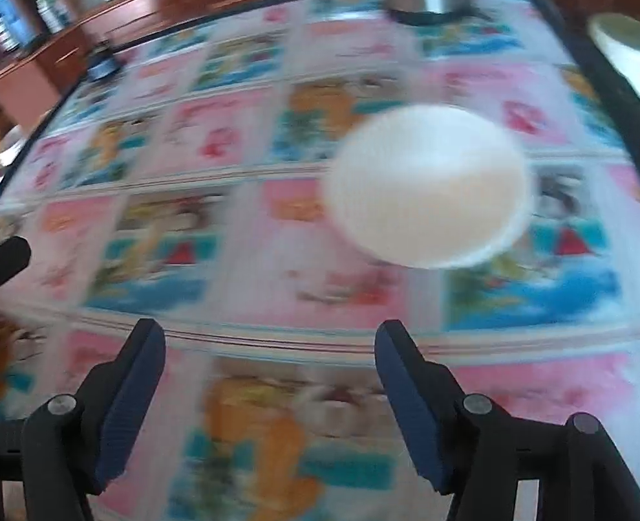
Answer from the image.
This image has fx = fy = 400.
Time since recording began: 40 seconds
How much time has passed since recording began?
40 seconds
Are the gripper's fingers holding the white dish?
No, the dish is resting on the table beyond the fingers.
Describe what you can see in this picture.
A white, round dish sits on a table covered in a brightly patterned cloth with pink and blue picture squares. Black gripper fingers reach in from the bottom of the view. A few other items sit near the far edges, and the image is somewhat blurry.
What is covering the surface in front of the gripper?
It is covered with a colourful cloth or sheet printed with pink and blue picture squares.
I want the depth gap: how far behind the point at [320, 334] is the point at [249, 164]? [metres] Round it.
approx. 0.10 meters
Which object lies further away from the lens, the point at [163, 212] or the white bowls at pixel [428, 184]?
the point at [163, 212]
